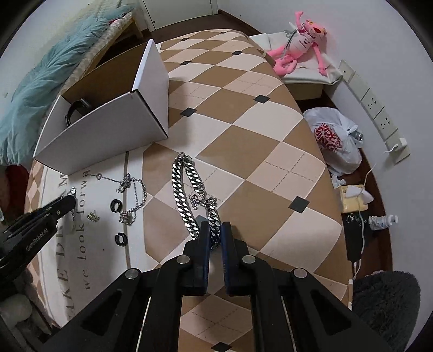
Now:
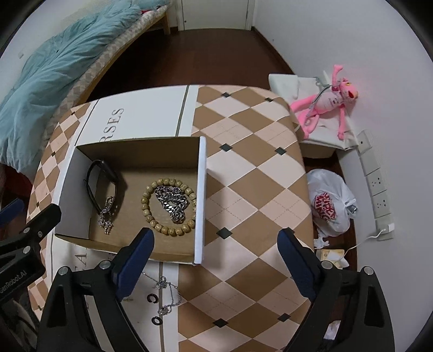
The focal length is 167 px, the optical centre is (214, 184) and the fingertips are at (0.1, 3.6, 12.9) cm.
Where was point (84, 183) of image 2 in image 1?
[65, 119]
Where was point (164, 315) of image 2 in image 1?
[128, 225]
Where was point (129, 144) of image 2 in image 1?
[97, 75]
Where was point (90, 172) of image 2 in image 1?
[71, 113]
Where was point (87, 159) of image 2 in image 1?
[69, 104]
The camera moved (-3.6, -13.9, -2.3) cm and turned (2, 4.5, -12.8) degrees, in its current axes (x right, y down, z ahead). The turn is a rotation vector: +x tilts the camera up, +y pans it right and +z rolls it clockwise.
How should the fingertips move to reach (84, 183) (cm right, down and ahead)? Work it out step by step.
Same point in image 1: (65, 119)
Lens distortion: too large to triangulate
Estimated depth ≈ 18.2 cm
Right of the camera ≈ -18.3 cm
Down from the camera ≈ 0.0 cm
Offset = (right, down, depth) − fingertips = (-18.3, 0.0, 18.2) − (0.1, 3.6, 12.9) = (-18.4, -3.6, 5.3) cm
Between the fingers? no
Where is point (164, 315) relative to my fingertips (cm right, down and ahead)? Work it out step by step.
Same point in image 1: (128, 225)
Lens distortion: too large to triangulate
Estimated depth ≈ 15.5 cm
Right of the camera ≈ -6.3 cm
Down from the camera ≈ 16.4 cm
Offset = (right, down, depth) − fingertips = (-6.3, 16.4, 15.5) − (0.1, 3.6, 12.9) = (-6.4, 12.8, 2.6) cm
Between the fingers? no
